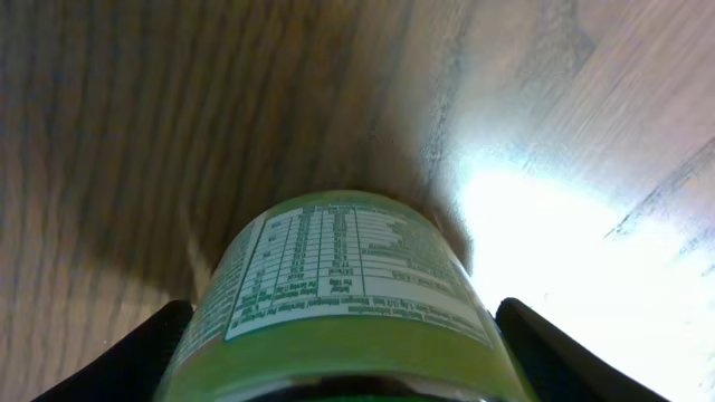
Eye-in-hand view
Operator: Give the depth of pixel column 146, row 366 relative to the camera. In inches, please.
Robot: Somewhere near 2.7 in.
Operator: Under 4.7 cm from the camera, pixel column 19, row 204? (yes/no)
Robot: no
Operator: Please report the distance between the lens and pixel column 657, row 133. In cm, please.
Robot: It's about 9.4 cm away.
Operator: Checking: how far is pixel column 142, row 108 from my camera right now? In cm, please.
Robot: Estimated at 8.5 cm.
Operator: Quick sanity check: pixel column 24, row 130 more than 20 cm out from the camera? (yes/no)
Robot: no
